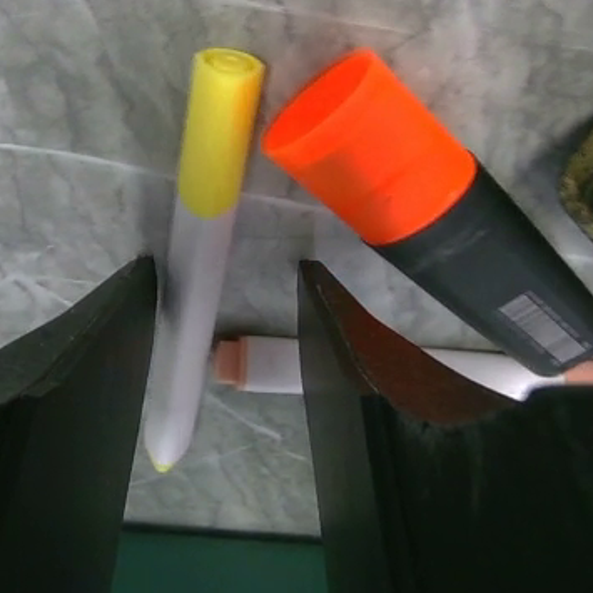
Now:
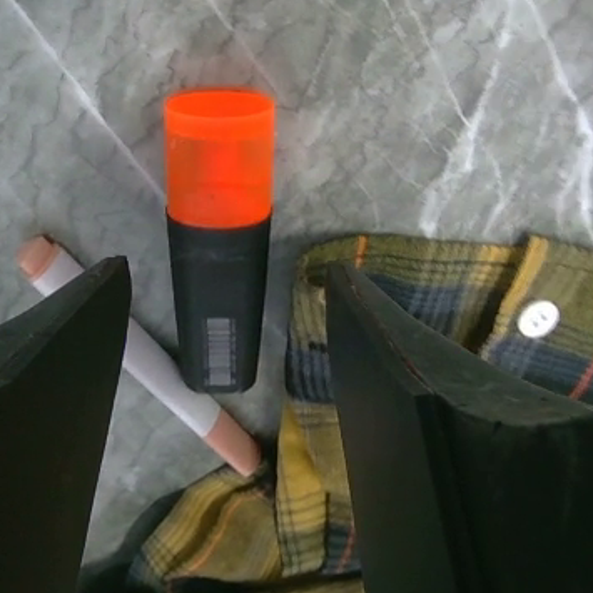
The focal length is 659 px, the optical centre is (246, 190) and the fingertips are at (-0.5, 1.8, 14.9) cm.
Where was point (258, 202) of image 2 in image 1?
[448, 166]
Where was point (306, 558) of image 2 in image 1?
out of view
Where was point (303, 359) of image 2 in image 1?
out of view
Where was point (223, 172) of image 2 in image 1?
[380, 168]
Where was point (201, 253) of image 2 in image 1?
[431, 257]
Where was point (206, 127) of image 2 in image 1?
[323, 137]
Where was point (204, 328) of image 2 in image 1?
[504, 318]
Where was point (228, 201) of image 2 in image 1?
[411, 190]
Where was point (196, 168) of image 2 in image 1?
[350, 184]
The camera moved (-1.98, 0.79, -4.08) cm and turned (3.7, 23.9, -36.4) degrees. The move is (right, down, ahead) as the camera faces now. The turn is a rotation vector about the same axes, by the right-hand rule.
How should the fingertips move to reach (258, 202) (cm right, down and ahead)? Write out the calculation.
Same point in image 1: (448, 166)
Lens distortion: small
Without the rotation = (448, 166) rotated by (-3.7, -23.9, 36.4) degrees = (147, 243)
Shift in x = 147 - 258 = -111 px
Pixels from centre = 147 - 246 = -99 px
Depth = (focal length * move right - pixels from centre * move ahead) / shift = (659 * (-1.98) - (-99) * (-4.08)) / (-111) = (-1304.82 - 403.92) / (-111) = -1708.74 / (-111) = 15.4 cm
Right of the camera = (x - centre x) * depth / focal length = (258 - 246) * 15.4 / 659 = 0.3 cm
Down from the camera = (y - centre y) * depth / focal length = (202 - 190) * 15.4 / 659 = 0.3 cm
From the fingertips = (right, down, depth) - fingertips = (0.3, 0.3, 15.4) - (-0.5, 1.8, 14.9) = (0.8, -1.5, 0.5) cm
Between the fingers? maybe
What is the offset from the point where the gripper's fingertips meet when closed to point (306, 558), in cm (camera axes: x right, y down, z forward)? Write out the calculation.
Same point in image 1: out of view, so can't triangulate
Estimated depth: about 21.7 cm
Right of the camera: about 2.0 cm
Down from the camera: about 12.3 cm
From the fingertips = (right, down, depth) - fingertips = (2.0, 12.3, 21.7) - (-0.5, 1.8, 14.9) = (2.5, 10.5, 6.8) cm
Between the fingers? no
